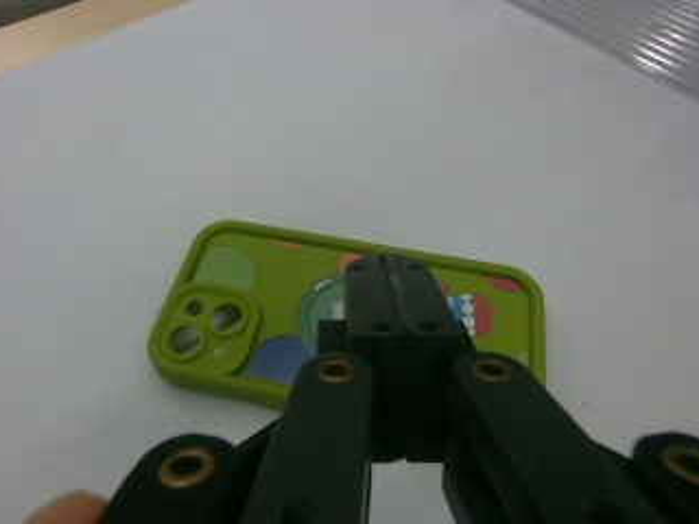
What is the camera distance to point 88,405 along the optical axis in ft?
0.589

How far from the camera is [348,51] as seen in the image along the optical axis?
0.313 meters

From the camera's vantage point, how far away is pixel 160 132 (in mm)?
266

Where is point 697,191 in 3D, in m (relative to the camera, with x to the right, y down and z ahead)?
(0.184, -0.038, 0.250)

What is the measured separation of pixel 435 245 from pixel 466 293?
3.4 cm

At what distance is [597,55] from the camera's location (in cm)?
31.6

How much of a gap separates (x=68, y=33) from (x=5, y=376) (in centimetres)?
28.0

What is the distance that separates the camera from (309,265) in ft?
0.681

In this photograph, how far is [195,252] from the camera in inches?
8.28

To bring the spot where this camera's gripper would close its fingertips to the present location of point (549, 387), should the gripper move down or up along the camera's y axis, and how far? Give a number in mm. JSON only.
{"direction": "down", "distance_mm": 43}

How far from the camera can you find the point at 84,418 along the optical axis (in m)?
0.177

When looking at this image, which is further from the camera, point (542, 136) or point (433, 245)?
point (542, 136)

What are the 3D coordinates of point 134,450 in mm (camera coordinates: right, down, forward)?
(-78, 69, 171)

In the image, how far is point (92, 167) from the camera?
24.9 centimetres

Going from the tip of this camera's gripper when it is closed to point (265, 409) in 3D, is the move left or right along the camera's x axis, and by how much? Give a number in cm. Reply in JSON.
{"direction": "left", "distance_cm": 4.1}

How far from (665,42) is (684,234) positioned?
17.1 centimetres

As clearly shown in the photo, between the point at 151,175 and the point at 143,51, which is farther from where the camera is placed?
the point at 143,51

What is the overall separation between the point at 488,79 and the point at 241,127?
0.157 m

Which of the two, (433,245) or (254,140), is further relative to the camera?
(254,140)

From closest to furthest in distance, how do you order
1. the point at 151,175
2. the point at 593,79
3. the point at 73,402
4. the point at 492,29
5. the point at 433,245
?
the point at 73,402 → the point at 433,245 → the point at 151,175 → the point at 593,79 → the point at 492,29

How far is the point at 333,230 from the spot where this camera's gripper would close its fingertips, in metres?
0.120

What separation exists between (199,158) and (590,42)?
271mm

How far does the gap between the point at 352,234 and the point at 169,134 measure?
0.124 meters

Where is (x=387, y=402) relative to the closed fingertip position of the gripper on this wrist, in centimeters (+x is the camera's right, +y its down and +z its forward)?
(-0.2, 1.5, -3.8)

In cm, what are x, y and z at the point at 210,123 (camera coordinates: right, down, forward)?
(-7.9, -7.9, 27.0)

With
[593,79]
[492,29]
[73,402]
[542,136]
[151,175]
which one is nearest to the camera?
[73,402]

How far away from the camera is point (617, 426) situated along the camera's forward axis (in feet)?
0.595
